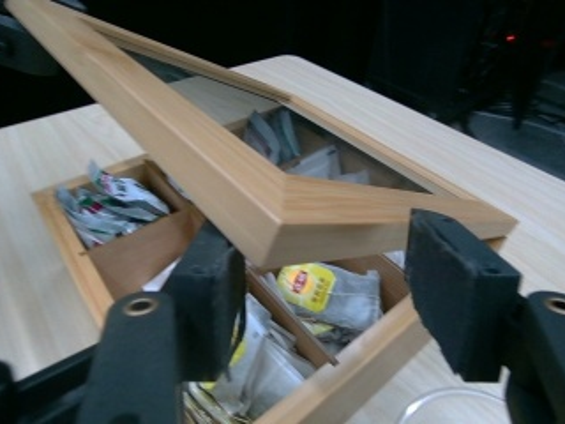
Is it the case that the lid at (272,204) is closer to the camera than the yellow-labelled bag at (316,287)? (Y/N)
Y
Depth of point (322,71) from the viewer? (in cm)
That's 63.5 cm.
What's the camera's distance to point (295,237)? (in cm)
About 7.7 cm from the camera.
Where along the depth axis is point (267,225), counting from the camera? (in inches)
2.9 in.
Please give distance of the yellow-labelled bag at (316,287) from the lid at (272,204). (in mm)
Around 159 mm.
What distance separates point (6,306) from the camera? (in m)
Maybe 0.286 m.
